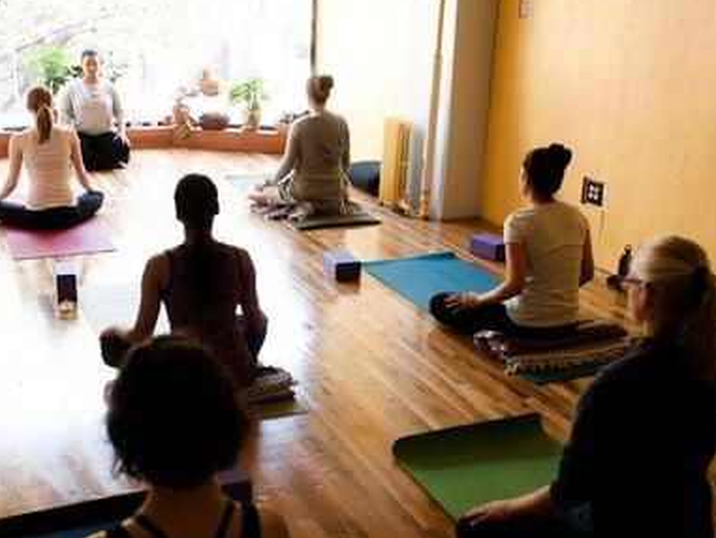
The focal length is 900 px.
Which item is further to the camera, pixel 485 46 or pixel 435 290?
pixel 485 46

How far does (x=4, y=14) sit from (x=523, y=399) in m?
6.45

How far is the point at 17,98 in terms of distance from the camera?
807 centimetres

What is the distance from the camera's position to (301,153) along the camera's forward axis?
5.78 metres

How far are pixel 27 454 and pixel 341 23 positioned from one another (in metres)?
5.69

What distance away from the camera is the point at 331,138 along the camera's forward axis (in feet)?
18.9

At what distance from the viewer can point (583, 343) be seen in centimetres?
386

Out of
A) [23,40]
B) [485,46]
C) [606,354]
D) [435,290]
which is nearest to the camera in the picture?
[606,354]

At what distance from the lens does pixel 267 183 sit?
6.06 metres

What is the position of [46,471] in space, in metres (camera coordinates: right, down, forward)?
(-0.99, 0.64, 2.77)

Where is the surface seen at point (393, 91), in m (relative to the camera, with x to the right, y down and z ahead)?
(0.26, -1.34, 6.92)

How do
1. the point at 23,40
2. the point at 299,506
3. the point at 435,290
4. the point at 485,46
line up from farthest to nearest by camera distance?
1. the point at 23,40
2. the point at 485,46
3. the point at 435,290
4. the point at 299,506

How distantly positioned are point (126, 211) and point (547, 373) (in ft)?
10.9

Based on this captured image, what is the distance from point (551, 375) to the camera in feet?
12.1

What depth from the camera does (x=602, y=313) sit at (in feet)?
14.6

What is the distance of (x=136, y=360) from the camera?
126 cm

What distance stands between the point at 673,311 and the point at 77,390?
223 cm

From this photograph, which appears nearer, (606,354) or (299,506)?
(299,506)

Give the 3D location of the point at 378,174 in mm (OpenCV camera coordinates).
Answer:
(148, -697, 6730)

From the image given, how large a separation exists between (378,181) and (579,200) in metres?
1.82

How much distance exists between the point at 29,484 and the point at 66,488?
122mm

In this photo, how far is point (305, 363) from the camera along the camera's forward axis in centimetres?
369

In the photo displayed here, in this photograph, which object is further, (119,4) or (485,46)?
(119,4)
